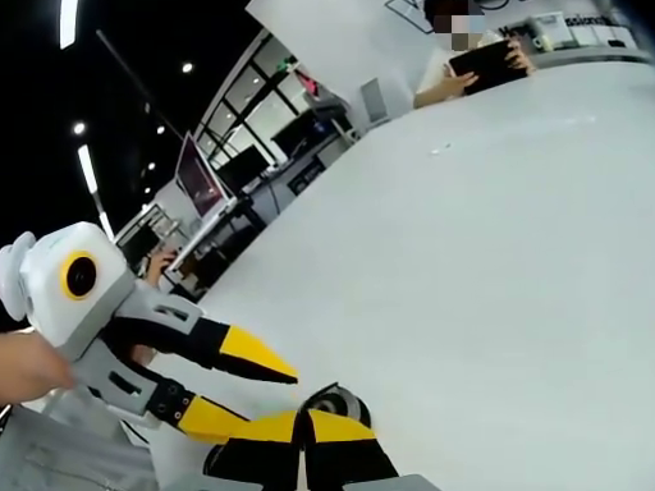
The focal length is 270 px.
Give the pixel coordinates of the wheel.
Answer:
[337, 402]

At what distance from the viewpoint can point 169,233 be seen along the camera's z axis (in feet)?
12.244

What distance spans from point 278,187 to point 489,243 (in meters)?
1.918

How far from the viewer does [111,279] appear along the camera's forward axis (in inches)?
4.49

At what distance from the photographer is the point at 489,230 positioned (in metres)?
0.195

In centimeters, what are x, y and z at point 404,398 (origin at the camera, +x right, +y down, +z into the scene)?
(4.5, 8.3, 12.9)

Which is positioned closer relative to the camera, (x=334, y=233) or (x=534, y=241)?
(x=534, y=241)

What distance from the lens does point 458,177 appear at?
29.9cm

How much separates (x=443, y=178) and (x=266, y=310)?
0.278 m

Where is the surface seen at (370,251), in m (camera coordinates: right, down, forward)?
(0.045, 0.006, 0.284)

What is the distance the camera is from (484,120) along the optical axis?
16.11 inches

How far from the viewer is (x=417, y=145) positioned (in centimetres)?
50.7

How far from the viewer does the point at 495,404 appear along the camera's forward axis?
94 millimetres

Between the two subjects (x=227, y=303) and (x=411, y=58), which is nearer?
(x=227, y=303)

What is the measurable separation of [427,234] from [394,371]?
140 mm

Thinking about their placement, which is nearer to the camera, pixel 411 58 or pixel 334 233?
pixel 334 233

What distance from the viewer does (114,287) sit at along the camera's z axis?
0.117m

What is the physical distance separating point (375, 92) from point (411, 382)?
87.61 inches
